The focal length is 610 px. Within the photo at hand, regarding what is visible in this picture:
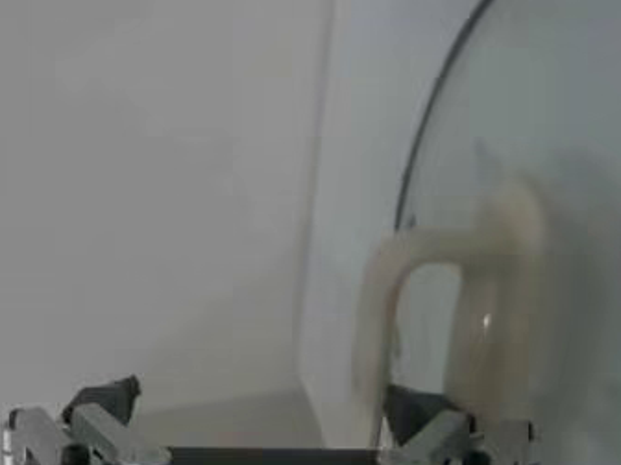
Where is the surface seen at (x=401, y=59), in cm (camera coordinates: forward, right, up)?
(33.8, 4.8, 9.3)

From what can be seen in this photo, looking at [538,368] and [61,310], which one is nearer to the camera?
[538,368]

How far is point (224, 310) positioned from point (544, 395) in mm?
354

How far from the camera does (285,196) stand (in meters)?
0.52

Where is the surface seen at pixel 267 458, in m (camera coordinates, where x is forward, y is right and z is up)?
(0.165, -0.012, -0.062)

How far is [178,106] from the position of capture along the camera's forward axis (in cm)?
47.3

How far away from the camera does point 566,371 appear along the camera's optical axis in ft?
0.70

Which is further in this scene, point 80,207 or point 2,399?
point 2,399

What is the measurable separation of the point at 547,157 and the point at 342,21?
26.3 centimetres

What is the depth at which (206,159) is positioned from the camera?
492 mm

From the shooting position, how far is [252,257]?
1.735 ft

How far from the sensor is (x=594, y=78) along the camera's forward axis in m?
0.20

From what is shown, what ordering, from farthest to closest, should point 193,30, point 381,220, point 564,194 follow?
point 193,30 > point 381,220 > point 564,194

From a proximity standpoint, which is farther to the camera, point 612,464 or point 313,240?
point 313,240

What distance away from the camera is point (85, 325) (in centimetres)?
51.5

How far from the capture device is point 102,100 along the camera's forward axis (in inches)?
18.05

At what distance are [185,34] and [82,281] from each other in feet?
0.73

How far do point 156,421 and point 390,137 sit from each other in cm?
36.6

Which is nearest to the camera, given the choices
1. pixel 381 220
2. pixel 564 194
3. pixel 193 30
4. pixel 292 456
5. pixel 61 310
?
pixel 292 456

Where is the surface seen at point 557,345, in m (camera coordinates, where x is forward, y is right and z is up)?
(0.223, 0.085, -0.040)

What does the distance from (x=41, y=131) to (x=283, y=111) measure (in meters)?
0.19

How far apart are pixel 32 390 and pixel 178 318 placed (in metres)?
0.15

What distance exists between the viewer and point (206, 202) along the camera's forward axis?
50.3cm
